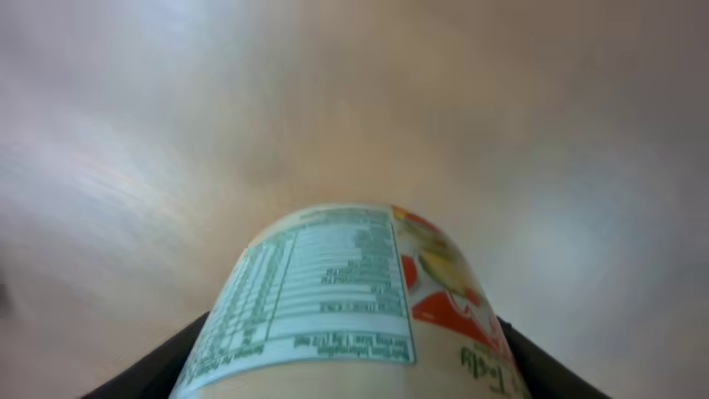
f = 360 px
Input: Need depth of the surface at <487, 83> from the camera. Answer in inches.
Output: Roughly 6.4 in.
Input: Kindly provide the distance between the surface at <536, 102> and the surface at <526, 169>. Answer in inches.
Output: 1.2 in or so.
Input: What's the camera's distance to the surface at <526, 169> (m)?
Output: It's 0.174 m away.
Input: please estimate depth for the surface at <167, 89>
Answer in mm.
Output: The depth is 173 mm.
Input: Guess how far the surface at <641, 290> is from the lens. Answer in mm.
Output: Roughly 190 mm from the viewpoint.
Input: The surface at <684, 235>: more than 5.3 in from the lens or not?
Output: yes
